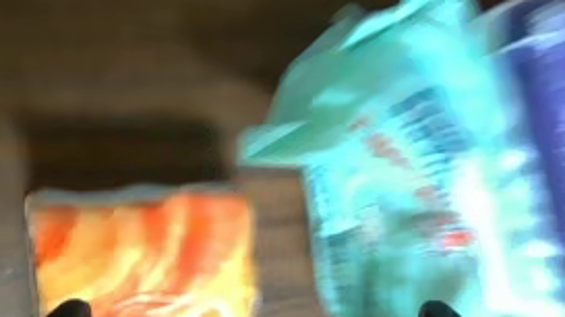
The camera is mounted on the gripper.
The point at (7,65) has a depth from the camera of 163 millimeters.
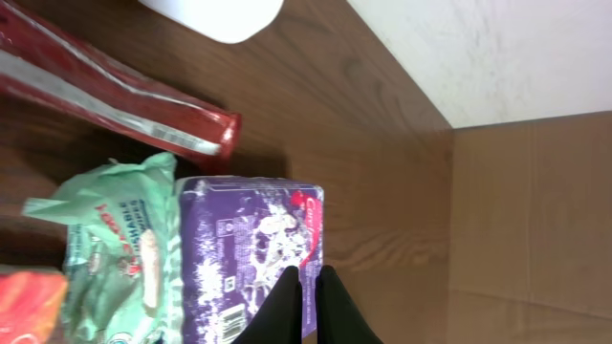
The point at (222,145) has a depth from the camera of 223 millimeters.
